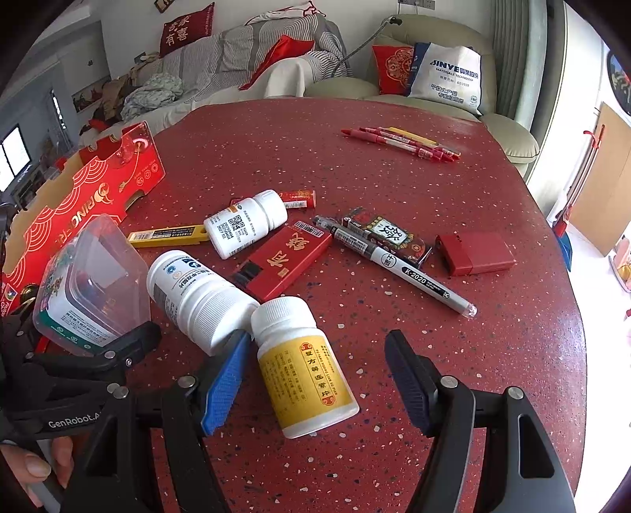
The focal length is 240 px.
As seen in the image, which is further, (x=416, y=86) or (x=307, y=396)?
(x=416, y=86)

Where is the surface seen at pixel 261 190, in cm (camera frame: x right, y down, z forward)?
(-5.5, -7.8, 22.7)

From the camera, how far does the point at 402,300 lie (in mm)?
146

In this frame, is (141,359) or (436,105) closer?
(141,359)

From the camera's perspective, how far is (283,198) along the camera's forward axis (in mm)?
200

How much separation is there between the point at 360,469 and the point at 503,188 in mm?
324

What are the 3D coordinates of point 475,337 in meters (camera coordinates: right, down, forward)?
(0.100, 0.043, 0.127)

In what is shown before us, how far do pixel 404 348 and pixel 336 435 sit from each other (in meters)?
0.058

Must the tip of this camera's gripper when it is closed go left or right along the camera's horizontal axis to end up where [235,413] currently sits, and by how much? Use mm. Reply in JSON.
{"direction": "left", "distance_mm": 45}

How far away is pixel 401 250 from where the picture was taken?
158mm

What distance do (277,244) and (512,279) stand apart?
0.186 m

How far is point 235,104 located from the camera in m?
0.497

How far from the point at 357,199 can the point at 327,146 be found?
121mm

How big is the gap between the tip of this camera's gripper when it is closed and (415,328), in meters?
0.058

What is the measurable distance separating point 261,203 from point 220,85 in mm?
1831

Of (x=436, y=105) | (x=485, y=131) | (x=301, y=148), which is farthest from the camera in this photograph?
(x=436, y=105)

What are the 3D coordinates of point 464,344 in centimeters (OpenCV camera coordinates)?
(9.0, 4.6, 12.5)

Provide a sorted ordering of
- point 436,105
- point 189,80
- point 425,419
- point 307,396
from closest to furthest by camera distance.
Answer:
1. point 425,419
2. point 307,396
3. point 436,105
4. point 189,80

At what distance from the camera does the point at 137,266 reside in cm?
14.6

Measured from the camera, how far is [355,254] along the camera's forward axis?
0.170m

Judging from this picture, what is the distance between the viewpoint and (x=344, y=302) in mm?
148

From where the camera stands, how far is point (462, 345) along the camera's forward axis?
0.409ft

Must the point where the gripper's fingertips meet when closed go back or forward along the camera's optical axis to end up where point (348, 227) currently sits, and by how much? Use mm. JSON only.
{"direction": "forward", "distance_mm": 52}

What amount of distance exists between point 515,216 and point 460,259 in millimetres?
132

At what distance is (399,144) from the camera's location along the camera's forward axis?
0.888ft

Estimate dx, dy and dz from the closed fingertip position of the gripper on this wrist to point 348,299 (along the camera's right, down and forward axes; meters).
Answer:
(0.018, -0.018, 0.020)
